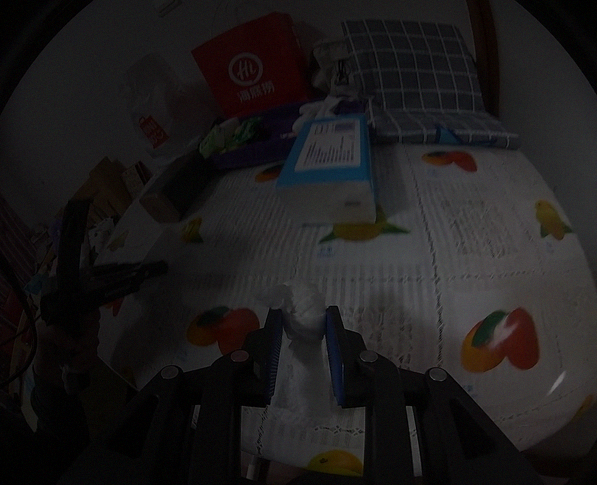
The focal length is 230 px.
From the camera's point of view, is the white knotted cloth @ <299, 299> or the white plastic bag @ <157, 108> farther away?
the white plastic bag
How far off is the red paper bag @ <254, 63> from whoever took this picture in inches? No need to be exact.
15 in
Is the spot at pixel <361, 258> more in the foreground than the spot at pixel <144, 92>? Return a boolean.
true
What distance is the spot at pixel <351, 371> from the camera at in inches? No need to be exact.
3 in
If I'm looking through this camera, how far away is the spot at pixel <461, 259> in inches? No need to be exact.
7 in
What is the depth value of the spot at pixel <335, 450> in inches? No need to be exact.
4 in
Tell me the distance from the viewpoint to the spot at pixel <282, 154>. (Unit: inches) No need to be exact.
13 in
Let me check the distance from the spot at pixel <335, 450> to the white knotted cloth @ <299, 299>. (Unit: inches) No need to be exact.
4 in
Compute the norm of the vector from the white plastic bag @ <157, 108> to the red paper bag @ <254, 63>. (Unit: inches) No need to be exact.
10 in
